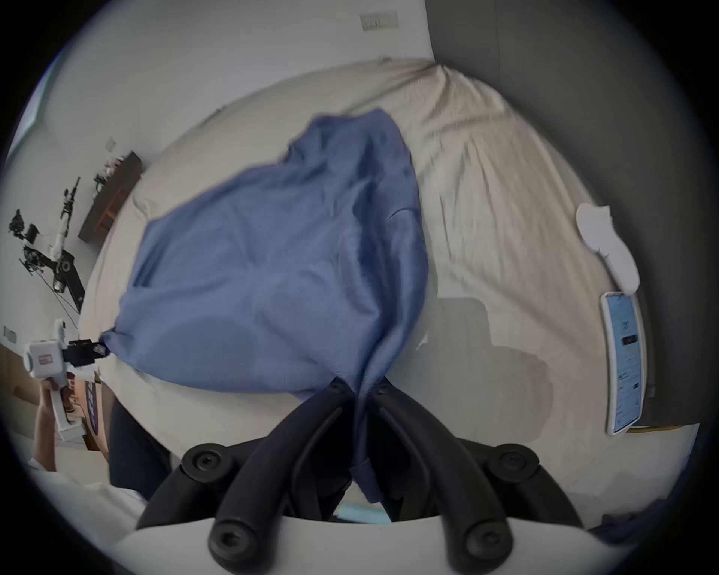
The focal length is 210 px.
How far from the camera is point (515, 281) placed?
17.0 cm

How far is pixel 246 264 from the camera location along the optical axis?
22.7 centimetres

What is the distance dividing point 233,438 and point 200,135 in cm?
118.9

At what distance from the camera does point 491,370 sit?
14.6cm

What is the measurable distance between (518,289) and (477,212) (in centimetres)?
9.7

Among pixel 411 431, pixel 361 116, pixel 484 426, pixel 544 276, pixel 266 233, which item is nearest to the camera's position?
pixel 411 431

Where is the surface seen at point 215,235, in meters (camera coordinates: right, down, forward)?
(-0.211, -0.077, 0.261)

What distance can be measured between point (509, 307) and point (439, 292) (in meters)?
0.069

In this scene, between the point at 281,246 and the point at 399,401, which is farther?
the point at 281,246

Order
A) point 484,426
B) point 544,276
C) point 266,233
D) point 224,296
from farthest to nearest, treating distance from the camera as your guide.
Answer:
point 266,233
point 224,296
point 544,276
point 484,426

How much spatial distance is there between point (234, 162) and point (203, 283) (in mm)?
330

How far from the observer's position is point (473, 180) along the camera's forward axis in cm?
22.3

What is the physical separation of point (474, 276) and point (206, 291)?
300mm

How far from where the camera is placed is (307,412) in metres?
0.070

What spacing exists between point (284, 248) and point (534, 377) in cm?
27.8

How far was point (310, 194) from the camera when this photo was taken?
0.824 feet

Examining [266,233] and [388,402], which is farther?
[266,233]

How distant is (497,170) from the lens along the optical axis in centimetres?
22.5

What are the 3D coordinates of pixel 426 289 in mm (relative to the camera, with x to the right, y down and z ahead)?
(60, 2, 183)

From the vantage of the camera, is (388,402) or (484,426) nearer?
(388,402)

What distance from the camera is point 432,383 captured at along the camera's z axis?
0.152 metres

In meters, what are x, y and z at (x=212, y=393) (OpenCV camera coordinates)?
(-0.169, 0.122, 0.188)

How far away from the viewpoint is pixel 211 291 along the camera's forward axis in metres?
0.220
